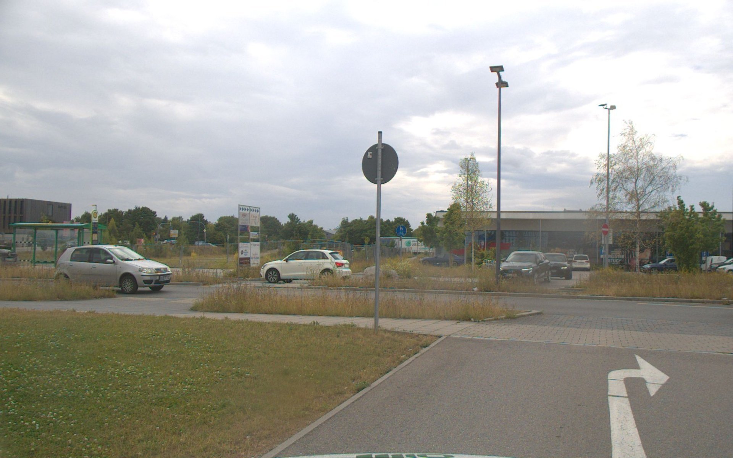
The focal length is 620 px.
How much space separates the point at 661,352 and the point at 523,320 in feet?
15.2

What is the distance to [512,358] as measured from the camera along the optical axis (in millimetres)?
7649

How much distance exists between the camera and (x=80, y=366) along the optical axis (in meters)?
6.51

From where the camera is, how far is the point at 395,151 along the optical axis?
9.18 m

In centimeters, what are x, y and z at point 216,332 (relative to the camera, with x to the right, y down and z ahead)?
(-229, 150, 904)

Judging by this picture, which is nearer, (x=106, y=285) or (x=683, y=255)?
(x=106, y=285)

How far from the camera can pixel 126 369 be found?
21.0 ft

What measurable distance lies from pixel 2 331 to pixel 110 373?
3.46 metres

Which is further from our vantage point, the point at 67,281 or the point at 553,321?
the point at 67,281

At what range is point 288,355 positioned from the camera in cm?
762

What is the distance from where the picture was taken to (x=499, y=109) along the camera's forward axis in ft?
68.6

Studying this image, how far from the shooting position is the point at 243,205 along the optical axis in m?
30.6

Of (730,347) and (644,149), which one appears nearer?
(730,347)

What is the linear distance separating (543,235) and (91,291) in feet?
219

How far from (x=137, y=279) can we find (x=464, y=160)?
21.4 meters

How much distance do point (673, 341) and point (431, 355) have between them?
4.39 meters

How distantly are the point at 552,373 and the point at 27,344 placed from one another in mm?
6305

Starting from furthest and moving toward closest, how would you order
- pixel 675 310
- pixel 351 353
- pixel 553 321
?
pixel 675 310
pixel 553 321
pixel 351 353

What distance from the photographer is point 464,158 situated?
36.2 m

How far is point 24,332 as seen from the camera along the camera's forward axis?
28.5 feet

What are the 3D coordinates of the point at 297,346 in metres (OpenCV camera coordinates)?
(-0.99, 1.53, 8.16)

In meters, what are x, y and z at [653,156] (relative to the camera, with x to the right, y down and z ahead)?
(14.88, -3.48, 32.65)

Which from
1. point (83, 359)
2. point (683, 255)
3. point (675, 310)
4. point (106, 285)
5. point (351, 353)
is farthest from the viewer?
point (683, 255)
